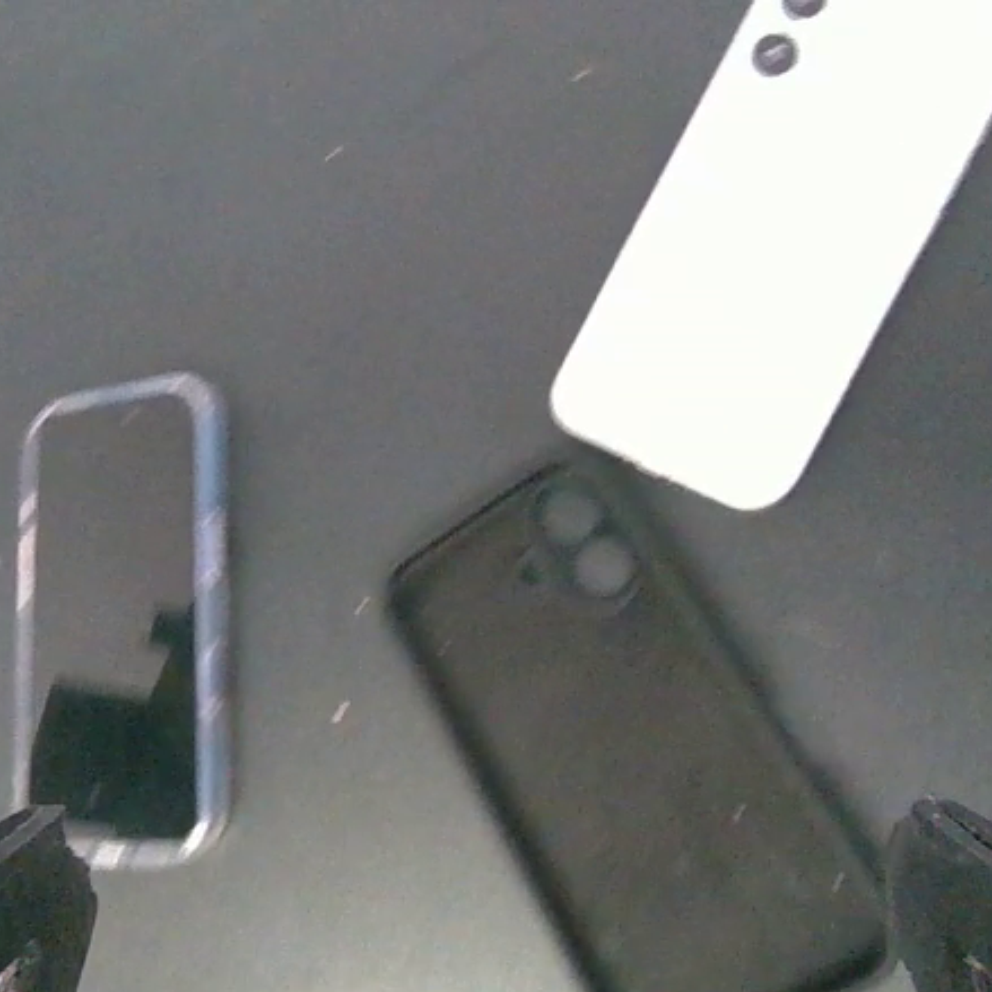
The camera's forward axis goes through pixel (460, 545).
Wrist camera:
If the gripper had to move its fingertip point to the phone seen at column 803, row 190, what x, y, z displacement in centimetres along the camera axes (x right, y down, z forward) would that be?
(8.8, -12.8, 13.8)

